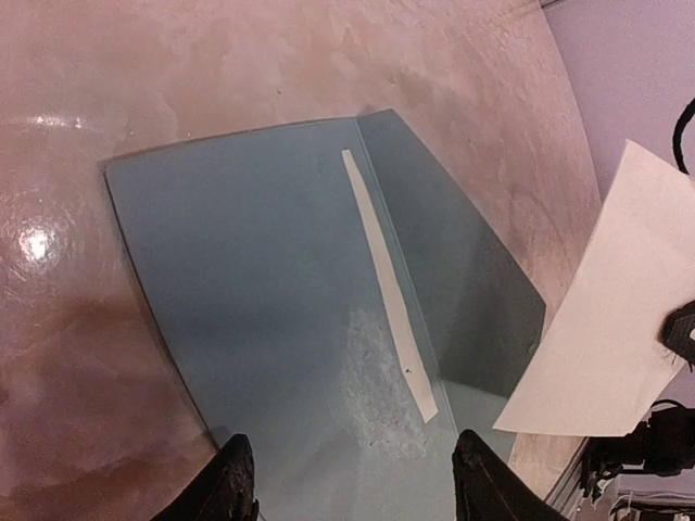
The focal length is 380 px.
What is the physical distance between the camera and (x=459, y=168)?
223 mm

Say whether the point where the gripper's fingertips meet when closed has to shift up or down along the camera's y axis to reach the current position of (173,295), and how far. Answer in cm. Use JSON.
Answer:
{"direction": "up", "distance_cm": 4.0}

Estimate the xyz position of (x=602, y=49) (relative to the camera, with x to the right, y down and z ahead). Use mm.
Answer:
(476, -398, 533)

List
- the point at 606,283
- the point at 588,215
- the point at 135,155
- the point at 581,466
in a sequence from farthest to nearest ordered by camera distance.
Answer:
1. the point at 588,215
2. the point at 581,466
3. the point at 606,283
4. the point at 135,155

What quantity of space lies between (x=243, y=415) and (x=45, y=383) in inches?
2.54

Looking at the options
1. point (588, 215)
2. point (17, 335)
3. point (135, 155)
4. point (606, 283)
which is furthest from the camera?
point (588, 215)

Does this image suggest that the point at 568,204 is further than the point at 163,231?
Yes

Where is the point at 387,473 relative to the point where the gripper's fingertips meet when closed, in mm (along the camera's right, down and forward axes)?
(16, 45, 60)

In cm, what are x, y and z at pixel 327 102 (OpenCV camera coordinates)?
(-0.9, -7.0, 15.9)

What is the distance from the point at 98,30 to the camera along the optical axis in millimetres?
94

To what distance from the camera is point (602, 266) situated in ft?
0.401

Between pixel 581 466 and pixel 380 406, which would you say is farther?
pixel 581 466

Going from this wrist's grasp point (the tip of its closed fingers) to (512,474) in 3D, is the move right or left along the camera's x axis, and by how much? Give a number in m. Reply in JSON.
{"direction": "right", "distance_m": 0.034}

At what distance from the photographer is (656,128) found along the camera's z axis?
487 mm

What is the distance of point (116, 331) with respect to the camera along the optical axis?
0.095 m

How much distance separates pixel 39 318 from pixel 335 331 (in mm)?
103

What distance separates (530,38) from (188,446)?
554 mm

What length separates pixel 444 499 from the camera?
17.8cm

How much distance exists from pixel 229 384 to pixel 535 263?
0.259m

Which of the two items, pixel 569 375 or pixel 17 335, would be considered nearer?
pixel 17 335

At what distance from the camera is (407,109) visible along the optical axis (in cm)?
19.7

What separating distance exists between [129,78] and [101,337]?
0.271ft

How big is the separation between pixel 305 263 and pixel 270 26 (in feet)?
0.341

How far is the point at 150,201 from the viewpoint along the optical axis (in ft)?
0.347

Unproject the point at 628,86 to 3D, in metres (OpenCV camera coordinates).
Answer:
(0.503, -0.315, 0.512)

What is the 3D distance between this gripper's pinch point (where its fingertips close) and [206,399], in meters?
0.049

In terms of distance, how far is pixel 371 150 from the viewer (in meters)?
0.173
